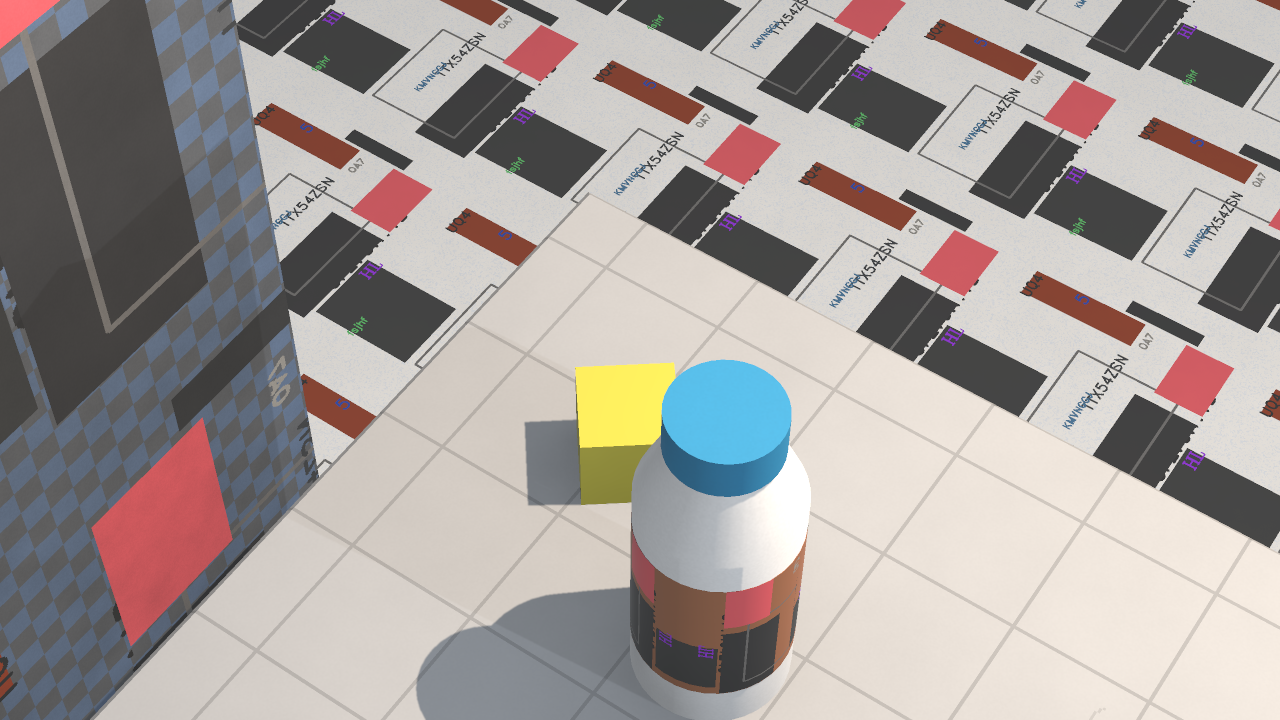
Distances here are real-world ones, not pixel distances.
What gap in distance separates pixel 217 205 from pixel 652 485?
1.130 ft

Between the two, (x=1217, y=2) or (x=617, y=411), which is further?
(x=1217, y=2)

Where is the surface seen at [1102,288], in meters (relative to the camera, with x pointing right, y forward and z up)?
(0.388, 1.879, 0.060)

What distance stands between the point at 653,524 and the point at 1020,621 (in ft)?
0.42

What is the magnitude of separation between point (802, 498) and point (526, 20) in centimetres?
157.9

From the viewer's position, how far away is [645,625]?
0.57 metres

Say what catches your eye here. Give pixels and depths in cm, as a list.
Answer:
- block [617, 425]: 61.2 cm

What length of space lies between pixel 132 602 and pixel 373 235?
1020mm

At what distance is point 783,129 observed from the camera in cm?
198.8

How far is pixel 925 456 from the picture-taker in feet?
2.10

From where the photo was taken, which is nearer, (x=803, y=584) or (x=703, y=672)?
(x=703, y=672)

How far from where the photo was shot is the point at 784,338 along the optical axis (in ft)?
2.19

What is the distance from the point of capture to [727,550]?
52.6cm

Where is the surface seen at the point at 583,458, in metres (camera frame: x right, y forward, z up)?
(-0.015, 0.612, -0.027)

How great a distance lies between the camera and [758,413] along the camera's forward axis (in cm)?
51.6

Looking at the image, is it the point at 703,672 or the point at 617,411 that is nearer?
the point at 703,672

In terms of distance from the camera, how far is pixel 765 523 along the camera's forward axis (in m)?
0.53

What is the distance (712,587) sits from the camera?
53.6cm
